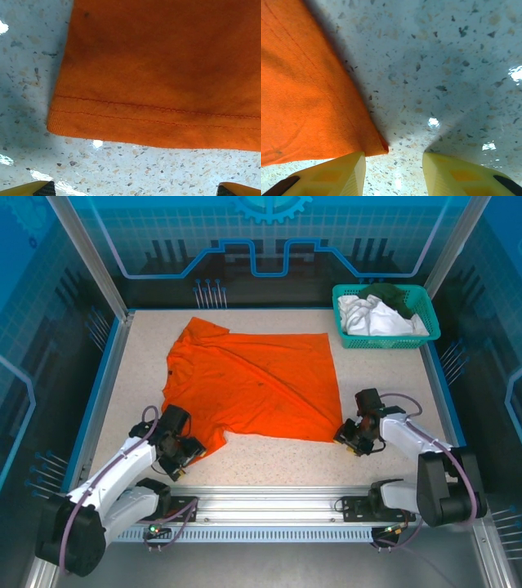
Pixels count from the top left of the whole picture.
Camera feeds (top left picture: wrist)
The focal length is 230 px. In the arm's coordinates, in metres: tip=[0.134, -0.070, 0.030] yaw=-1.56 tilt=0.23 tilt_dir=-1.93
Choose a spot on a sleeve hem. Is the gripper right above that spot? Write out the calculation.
Sleeve hem: pixel (177, 127)
Spot straight below the gripper: (124, 154)
Gap right in the image: about 0.026 m
Gap up in the image: about 0.015 m
Image right, in the arm's axes = (cos(yaw), sin(yaw)) = (cos(-1.56), sin(-1.56)) = (0.011, -1.000)
Image up, in the arm's axes = (-sin(yaw), cos(yaw)) = (1.000, 0.011)
Move = gap right * image right + gap up * image up = 0.026 * (0.011, -1.000) + 0.015 * (1.000, 0.011) = (0.015, -0.026) m
Goal = tip + move = (0.134, -0.070) + (0.015, -0.026) = (0.149, -0.096) m
Length of the move = sqrt(0.015^2 + (-0.026)^2) = 0.030 m
Lined up (within 0.02 m)? 0.030 >= 0.02, so no
